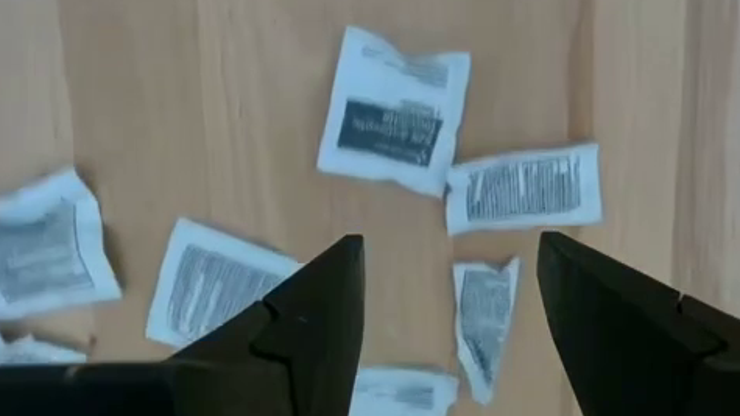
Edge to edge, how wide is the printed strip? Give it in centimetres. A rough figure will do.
3 centimeters.
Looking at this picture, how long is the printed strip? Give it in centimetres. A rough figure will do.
6 centimeters.
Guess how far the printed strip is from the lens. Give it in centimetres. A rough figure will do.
20 centimeters.
